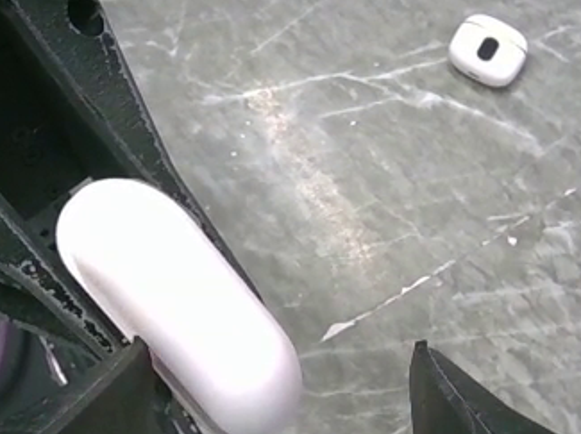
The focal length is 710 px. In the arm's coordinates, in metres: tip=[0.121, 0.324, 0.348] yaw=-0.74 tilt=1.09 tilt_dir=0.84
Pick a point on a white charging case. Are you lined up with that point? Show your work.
White charging case: at (129, 242)
Where the gripper would land if lowered straight down: (277, 362)
Offset right in the picture ≈ -0.030 m
Offset up in the picture ≈ 0.024 m
Picture right, in the arm's axes = (cos(yaw), sin(yaw)) = (cos(-0.74), sin(-0.74)) = (0.738, -0.674)
Picture up, in the arm's axes = (-sin(yaw), cos(yaw)) = (0.674, 0.738)
Move = offset right · picture right + offset up · picture up = -0.030 · (0.738, -0.674) + 0.024 · (0.674, 0.738) = (-0.006, 0.038) m
Goal = tip + move = (0.121, 0.324) + (-0.006, 0.038) = (0.115, 0.362) m
Length of the move = √((-0.006)² + 0.038²) = 0.038 m
Lined up (within 0.02 m)? 0.038 ≥ 0.02, so no
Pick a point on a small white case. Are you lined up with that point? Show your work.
Small white case: at (487, 50)
Where the gripper would land if lowered straight down: (277, 362)
Offset right in the picture ≈ 0.125 m
Offset up in the picture ≈ 0.250 m
Picture right, in the arm's axes = (cos(yaw), sin(yaw)) = (cos(-0.74), sin(-0.74)) = (0.738, -0.674)
Picture up, in the arm's axes = (-sin(yaw), cos(yaw)) = (0.674, 0.738)
Move = offset right · picture right + offset up · picture up = 0.125 · (0.738, -0.674) + 0.250 · (0.674, 0.738) = (0.261, 0.100) m
Goal = tip + move = (0.121, 0.324) + (0.261, 0.100) = (0.382, 0.424) m
Length of the move = √(0.261² + 0.100²) = 0.280 m
Lined up (within 0.02 m)? 0.280 ≥ 0.02, so no
